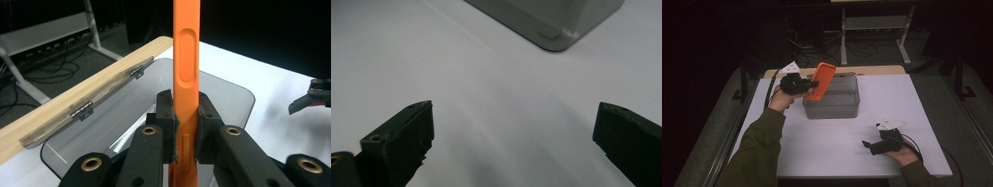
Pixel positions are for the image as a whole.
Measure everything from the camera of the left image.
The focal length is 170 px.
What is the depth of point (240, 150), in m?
0.06
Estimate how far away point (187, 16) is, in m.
0.08
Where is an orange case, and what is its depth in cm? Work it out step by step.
Location: (186, 58)
Endpoints: (174, 93), (198, 93)
Size in pixels = 198 - 174 = 24 px
Actual size ≈ 1.3 cm
Depth = focal length × actual size / size in pixels = 170 × 1.3 / 24 = 9.2 cm
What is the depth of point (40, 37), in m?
1.38
